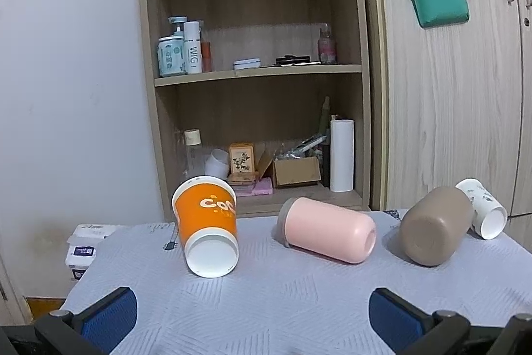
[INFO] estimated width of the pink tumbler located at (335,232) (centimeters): 5.7
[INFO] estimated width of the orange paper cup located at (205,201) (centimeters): 6.8
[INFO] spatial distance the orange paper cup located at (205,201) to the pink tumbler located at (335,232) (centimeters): 15.7
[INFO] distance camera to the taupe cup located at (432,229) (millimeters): 356
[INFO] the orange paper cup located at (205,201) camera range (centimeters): 43.5
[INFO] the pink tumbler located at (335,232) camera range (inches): 15.6
